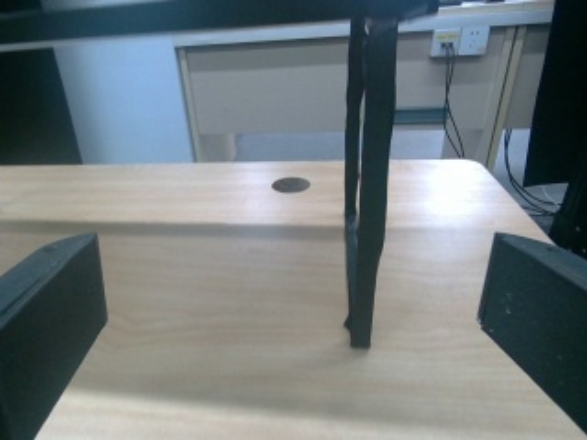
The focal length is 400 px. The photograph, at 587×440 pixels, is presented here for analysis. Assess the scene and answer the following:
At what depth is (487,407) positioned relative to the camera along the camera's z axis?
0.254 meters

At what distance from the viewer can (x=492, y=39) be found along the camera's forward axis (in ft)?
4.842

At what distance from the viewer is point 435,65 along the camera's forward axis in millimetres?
1537

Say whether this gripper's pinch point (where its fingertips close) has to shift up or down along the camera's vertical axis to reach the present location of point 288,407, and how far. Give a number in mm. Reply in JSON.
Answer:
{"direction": "down", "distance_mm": 111}

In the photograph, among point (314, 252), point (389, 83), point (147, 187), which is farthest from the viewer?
point (147, 187)

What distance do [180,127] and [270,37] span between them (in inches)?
21.12

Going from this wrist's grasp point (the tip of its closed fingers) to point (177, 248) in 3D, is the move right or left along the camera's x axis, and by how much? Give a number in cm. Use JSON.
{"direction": "left", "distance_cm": 12.5}

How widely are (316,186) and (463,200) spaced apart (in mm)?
183

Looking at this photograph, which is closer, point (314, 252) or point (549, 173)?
point (314, 252)

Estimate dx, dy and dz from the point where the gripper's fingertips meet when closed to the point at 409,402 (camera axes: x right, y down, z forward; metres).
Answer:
(0.074, 0.106, 0.144)

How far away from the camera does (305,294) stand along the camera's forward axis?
0.352m

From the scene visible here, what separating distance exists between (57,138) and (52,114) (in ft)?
0.334

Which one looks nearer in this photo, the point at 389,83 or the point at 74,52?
the point at 389,83

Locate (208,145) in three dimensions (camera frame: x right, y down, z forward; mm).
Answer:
(-402, -348, 1837)

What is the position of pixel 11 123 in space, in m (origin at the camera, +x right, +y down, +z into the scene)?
(-1.123, -0.385, 1.479)

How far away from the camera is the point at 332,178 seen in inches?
22.74

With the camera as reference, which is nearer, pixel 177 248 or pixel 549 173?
pixel 177 248

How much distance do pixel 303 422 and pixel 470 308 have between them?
6.68 inches

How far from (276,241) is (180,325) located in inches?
5.84

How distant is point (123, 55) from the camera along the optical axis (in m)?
1.590

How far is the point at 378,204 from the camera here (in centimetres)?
22.6

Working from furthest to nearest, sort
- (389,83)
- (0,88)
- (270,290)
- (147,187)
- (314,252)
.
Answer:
1. (0,88)
2. (147,187)
3. (314,252)
4. (270,290)
5. (389,83)

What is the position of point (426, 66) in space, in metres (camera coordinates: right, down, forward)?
(0.494, -0.575, 1.544)

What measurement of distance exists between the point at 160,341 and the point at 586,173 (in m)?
1.464

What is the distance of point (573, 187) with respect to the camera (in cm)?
138.0

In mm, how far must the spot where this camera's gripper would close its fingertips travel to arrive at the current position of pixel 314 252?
300

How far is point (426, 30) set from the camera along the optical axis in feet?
4.852
